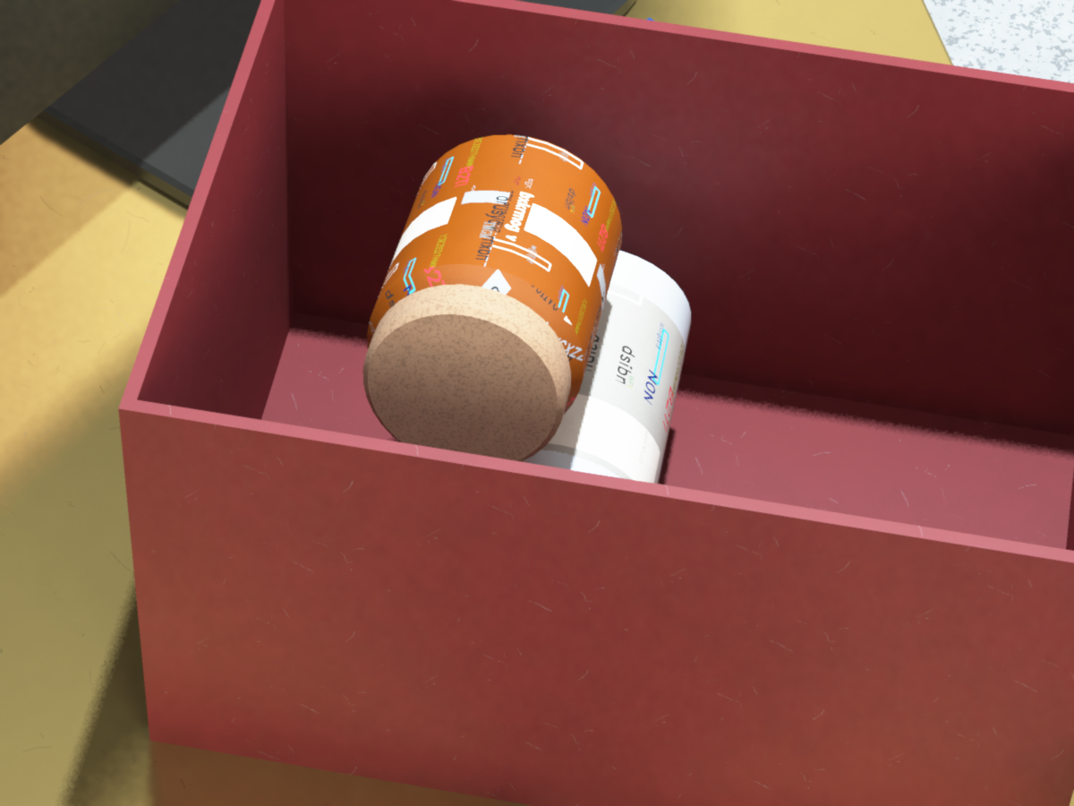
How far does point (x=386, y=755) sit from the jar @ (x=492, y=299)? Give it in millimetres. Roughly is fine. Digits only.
167
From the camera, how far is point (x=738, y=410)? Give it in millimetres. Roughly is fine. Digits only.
1209
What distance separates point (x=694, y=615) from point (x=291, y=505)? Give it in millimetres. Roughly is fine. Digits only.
126
